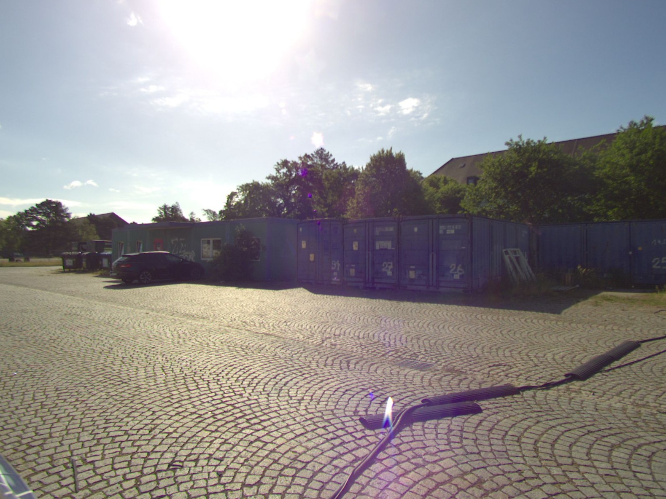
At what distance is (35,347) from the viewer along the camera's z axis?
272 inches

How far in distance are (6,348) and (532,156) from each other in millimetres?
32329

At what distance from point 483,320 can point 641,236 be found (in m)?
11.2

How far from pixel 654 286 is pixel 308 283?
43.4 feet

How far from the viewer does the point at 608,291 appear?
16135 mm

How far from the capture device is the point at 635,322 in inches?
350

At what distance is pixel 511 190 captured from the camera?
34.6 meters

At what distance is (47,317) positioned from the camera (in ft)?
33.6

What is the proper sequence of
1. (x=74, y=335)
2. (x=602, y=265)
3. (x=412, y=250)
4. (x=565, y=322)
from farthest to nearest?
1. (x=602, y=265)
2. (x=412, y=250)
3. (x=565, y=322)
4. (x=74, y=335)

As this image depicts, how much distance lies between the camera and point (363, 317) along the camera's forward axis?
34.1 feet

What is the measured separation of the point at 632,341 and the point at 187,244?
69.6 feet

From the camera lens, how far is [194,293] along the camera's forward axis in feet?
54.6

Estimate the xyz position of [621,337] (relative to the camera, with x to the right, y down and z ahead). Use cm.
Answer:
(510, 151, 756)

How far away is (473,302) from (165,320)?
28.4 ft

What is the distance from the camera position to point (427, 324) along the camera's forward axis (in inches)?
361

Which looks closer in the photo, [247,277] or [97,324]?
[97,324]

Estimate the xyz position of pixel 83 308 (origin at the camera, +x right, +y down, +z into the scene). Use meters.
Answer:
(-7.56, 1.75, 12.60)

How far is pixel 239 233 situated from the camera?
20.5m

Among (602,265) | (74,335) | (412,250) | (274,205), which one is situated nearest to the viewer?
(74,335)

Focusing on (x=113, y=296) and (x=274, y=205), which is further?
(x=274, y=205)

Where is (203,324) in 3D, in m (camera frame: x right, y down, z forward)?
(-3.05, 1.71, 9.85)

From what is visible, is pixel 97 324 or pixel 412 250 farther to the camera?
pixel 412 250

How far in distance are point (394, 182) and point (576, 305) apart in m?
33.8
